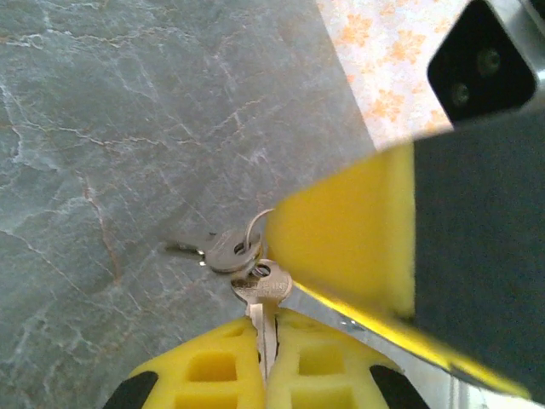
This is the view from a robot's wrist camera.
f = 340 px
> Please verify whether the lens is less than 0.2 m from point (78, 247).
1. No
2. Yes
2.
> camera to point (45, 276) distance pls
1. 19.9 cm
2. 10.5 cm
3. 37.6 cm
2.
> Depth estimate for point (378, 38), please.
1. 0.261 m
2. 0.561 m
2.
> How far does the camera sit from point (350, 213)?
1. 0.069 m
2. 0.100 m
1.
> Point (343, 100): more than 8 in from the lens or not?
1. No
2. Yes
2.
